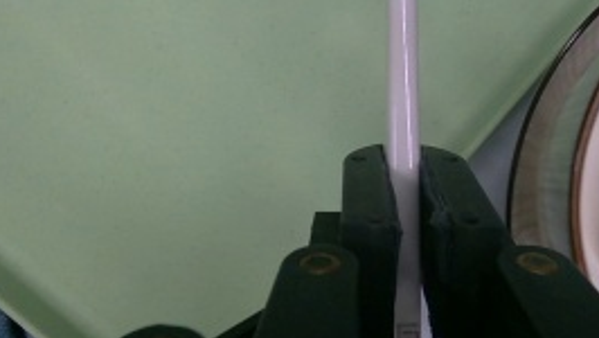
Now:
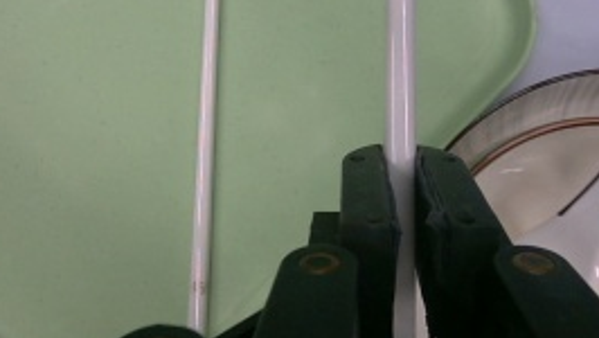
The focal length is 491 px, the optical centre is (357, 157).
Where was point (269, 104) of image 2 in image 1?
[346, 16]
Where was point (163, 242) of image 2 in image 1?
[232, 183]
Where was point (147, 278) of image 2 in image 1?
[216, 226]
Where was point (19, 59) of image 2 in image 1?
out of view
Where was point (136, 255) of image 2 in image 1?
[202, 200]
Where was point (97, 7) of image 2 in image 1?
out of view
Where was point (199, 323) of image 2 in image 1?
hidden
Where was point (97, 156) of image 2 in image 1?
[154, 88]
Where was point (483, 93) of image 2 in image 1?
out of view
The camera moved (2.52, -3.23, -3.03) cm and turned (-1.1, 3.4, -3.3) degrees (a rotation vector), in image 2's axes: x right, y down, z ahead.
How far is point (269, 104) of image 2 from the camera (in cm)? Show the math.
In image 1: (346, 16)
Lens distortion: small
Corrected for the turn = (346, 16) rotated by (1.1, -3.4, 3.3) degrees = (325, 4)
Shift in y = 4 - 104 = -100 px
Pixels from centre = 4 - 157 = -153 px
Depth = (focal length × move down - pixels from centre × move ahead) / shift = (491 × (-3.23) - (-153) × (-3.03)) / (-100) = (-1585.93 - 463.59) / (-100) = -2049.52 / (-100) = 20.5 cm
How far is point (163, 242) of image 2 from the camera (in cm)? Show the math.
In image 1: (232, 183)
Lens distortion: small
Corrected for the turn = (232, 183) rotated by (1.1, -3.4, 3.3) degrees = (200, 166)
Shift in y = 166 - 242 = -76 px
Pixels from centre = 166 - 157 = 9 px
Depth = (focal length × move down - pixels from centre × move ahead) / shift = (491 × (-3.23) - 9 × (-3.03)) / (-76) = (-1585.93 - (-27.27)) / (-76) = -1558.66 / (-76) = 20.5 cm
